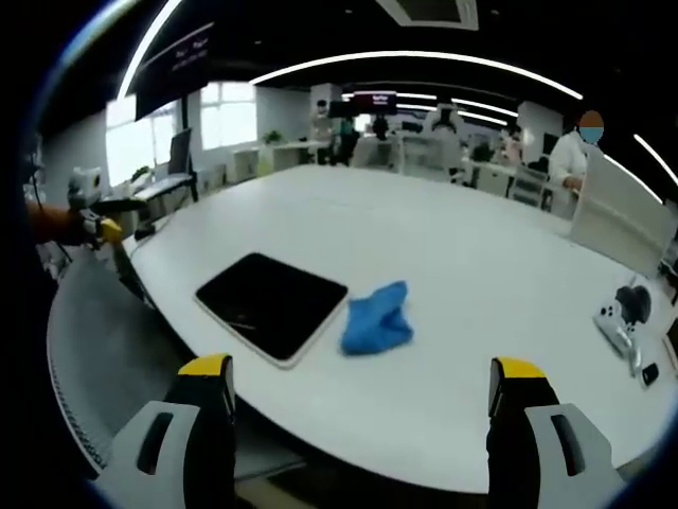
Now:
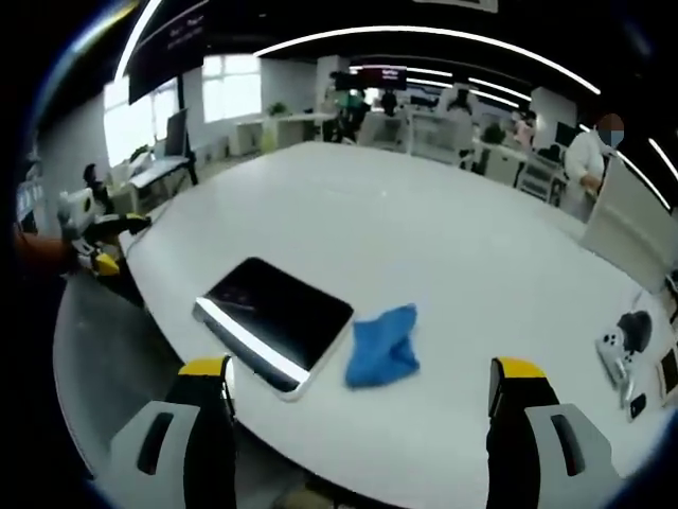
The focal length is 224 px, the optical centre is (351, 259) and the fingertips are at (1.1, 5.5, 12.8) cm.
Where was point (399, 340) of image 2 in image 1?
[392, 310]
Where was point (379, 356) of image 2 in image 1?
[374, 326]
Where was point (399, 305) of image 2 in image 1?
[391, 282]
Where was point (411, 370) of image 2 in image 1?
[405, 338]
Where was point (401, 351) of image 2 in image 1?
[394, 320]
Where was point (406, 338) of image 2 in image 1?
[398, 309]
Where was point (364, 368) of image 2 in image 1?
[359, 337]
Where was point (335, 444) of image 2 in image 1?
[331, 412]
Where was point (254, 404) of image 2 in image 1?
[250, 374]
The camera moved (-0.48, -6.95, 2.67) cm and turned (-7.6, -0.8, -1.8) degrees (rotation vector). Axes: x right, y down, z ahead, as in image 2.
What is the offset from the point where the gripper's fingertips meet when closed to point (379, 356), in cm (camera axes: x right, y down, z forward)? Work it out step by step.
Same point in image 1: (374, 326)
Lens distortion: too large to triangulate
Estimated depth ≈ 23.8 cm
Right of the camera ≈ 3.3 cm
Down from the camera ≈ 11.2 cm
From the fingertips = (right, down, depth) − fingertips = (3.3, 11.2, 23.8) − (1.1, 5.5, 12.8) = (2.2, 5.7, 11.0) cm
If I closed now, would that point be between the fingertips? no
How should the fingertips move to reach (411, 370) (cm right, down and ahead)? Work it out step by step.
Same point in image 1: (405, 338)
Lens distortion: too large to triangulate
Estimated depth ≈ 23.7 cm
Right of the camera ≈ 7.2 cm
Down from the camera ≈ 13.3 cm
From the fingertips = (right, down, depth) − fingertips = (7.2, 13.3, 23.7) − (1.1, 5.5, 12.8) = (6.1, 7.8, 10.9) cm
If I closed now, would that point be between the fingertips? no
